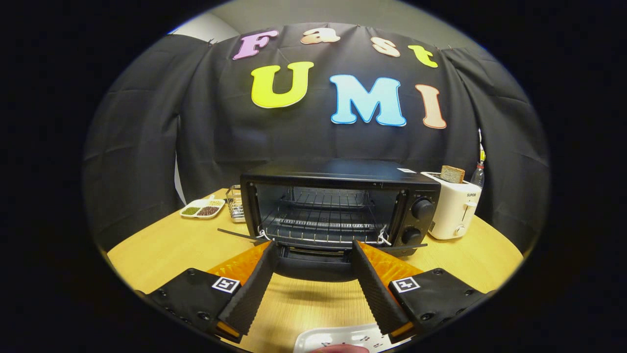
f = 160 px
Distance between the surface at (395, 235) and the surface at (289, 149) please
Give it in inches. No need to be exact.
23 in

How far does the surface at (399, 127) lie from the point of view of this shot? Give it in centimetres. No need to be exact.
63 cm

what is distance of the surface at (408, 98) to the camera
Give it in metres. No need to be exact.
0.59 m

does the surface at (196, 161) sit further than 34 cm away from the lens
Yep

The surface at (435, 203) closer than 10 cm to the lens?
Nope

